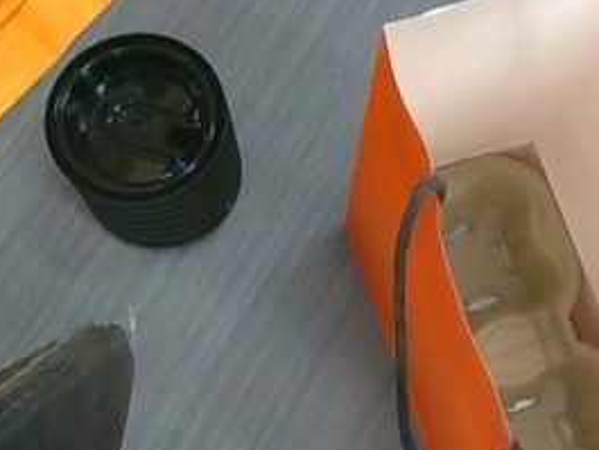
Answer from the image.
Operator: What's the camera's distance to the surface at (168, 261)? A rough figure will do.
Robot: 53 centimeters.
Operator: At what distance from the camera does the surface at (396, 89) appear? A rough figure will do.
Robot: 28 centimeters.
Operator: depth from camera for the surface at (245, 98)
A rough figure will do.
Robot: 55 centimeters.
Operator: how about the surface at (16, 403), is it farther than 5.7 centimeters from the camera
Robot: Yes.
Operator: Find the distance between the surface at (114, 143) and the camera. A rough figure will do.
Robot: 47 centimeters.
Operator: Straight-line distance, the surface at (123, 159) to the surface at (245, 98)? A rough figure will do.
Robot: 11 centimeters.
